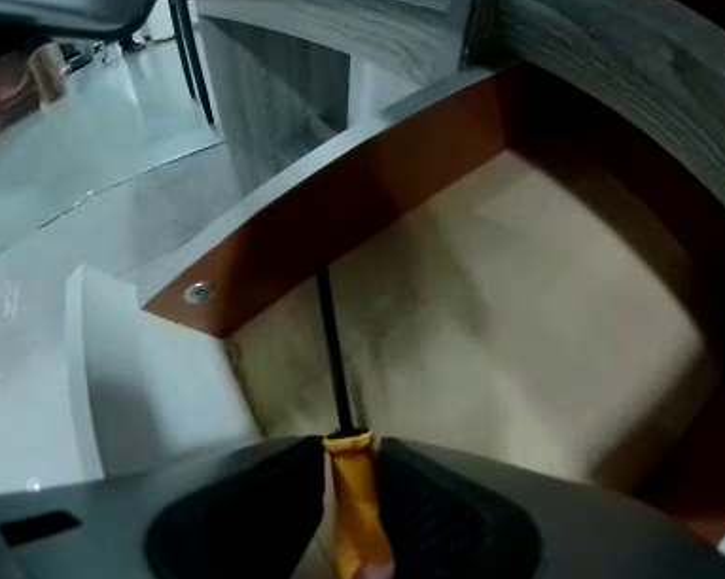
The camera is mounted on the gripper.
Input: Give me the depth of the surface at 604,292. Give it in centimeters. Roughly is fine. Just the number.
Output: 11
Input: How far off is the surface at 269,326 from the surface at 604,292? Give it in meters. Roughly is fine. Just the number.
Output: 0.17
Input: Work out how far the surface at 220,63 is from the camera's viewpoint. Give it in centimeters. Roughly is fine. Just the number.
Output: 47
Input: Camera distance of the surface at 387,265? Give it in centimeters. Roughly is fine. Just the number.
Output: 14
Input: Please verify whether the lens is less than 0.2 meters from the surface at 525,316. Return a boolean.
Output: true
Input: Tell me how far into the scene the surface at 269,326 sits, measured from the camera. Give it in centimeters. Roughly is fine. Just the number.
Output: 15
